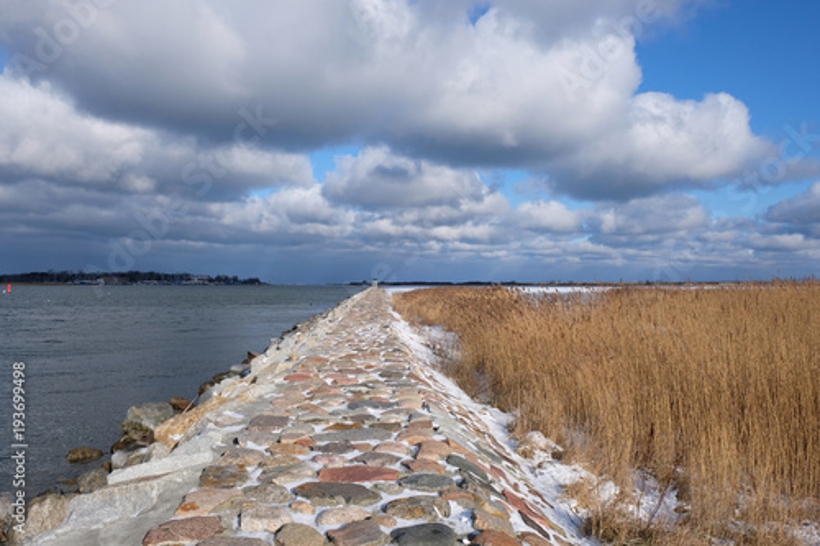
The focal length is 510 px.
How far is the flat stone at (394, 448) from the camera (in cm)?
343.6
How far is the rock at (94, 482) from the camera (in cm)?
519.5
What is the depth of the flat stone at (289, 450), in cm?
334.4
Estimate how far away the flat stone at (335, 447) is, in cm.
342.0
